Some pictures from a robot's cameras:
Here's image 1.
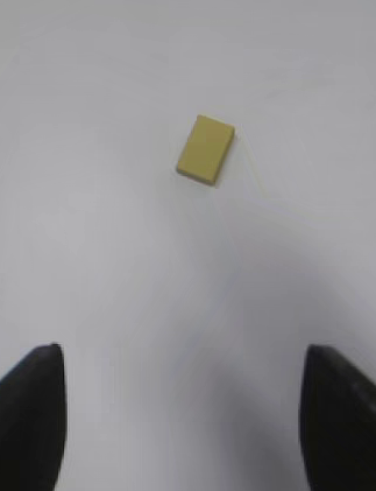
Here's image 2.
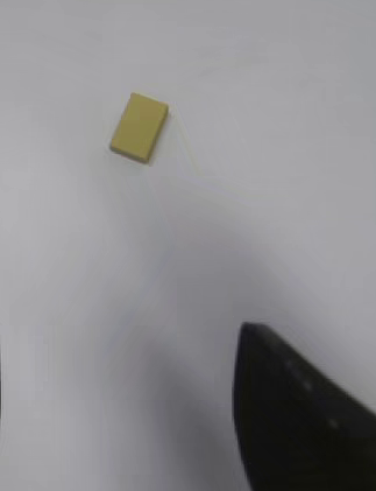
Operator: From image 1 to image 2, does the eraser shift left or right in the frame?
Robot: Left.
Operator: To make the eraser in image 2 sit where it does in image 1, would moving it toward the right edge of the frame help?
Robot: Yes.
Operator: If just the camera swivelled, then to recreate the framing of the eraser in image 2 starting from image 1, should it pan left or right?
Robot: Right.
